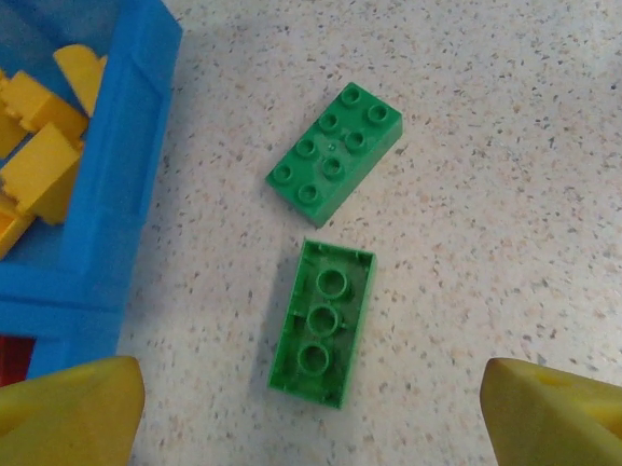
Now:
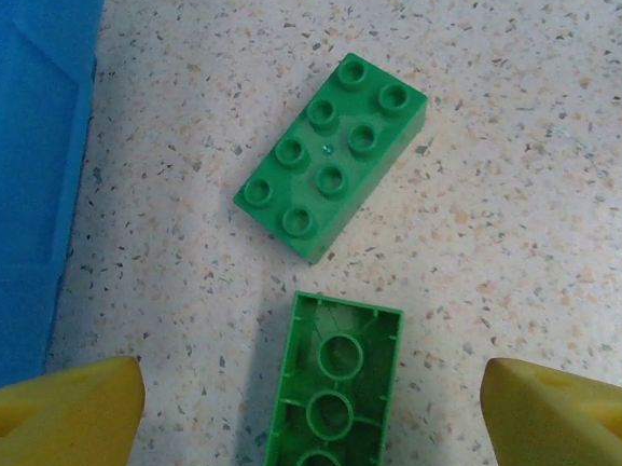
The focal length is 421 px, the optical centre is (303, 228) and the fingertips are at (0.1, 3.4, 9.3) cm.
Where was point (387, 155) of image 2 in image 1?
[372, 153]
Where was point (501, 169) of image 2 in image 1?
[454, 167]
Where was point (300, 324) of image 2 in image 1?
[307, 264]
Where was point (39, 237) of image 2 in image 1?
[133, 198]
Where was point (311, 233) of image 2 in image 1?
[317, 202]
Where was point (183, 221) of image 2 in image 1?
[227, 196]
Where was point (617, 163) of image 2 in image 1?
[534, 165]
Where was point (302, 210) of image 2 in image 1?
[312, 187]
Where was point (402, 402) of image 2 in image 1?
[375, 324]
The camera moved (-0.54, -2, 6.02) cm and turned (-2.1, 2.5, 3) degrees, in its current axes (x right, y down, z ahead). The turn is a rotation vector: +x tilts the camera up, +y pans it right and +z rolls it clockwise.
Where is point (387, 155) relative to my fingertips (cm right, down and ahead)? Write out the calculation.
Match in image 1: (372, 153)
Lens distortion: small
Without the rotation = (372, 153) rotated by (2.1, -2.5, -3) degrees = (349, 134)
Shift in x = 349 - 387 = -38 px
Pixels from centre = 349 - 303 = 46 px
Depth = (focal length * move right - pixels from centre * move ahead) / shift = (421 * (-0.54) - 46 * 6.02) / (-38) = (-227.34 - 276.92) / (-38) = -504.26 / (-38) = 13.3 cm
Right of the camera = (x - centre x) * depth / focal length = (387 - 303) * 13.3 / 421 = 2.7 cm
Down from the camera = (y - centre y) * depth / focal length = (155 - 228) * 13.3 / 421 = -2.3 cm
From the fingertips = (right, down, depth) - fingertips = (2.7, -2.3, 13.3) - (0.1, 3.4, 9.3) = (2.6, -5.7, 4.0) cm
Between the fingers? no
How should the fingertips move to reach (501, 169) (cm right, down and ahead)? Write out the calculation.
Match in image 1: (454, 167)
Lens distortion: small
Without the rotation = (454, 167) rotated by (2.1, -2.5, -3) degrees = (431, 145)
Shift in x = 431 - 501 = -70 px
Pixels from centre = 431 - 303 = 128 px
Depth = (focal length * move right - pixels from centre * move ahead) / shift = (421 * (-0.54) - 128 * 6.02) / (-70) = (-227.34 - 770.56) / (-70) = -997.9 / (-70) = 14.3 cm
Right of the camera = (x - centre x) * depth / focal length = (501 - 303) * 14.3 / 421 = 6.7 cm
Down from the camera = (y - centre y) * depth / focal length = (169 - 228) * 14.3 / 421 = -2.0 cm
From the fingertips = (right, down, depth) - fingertips = (6.7, -2.0, 14.3) - (0.1, 3.4, 9.3) = (6.6, -5.4, 5.0) cm
Between the fingers? no
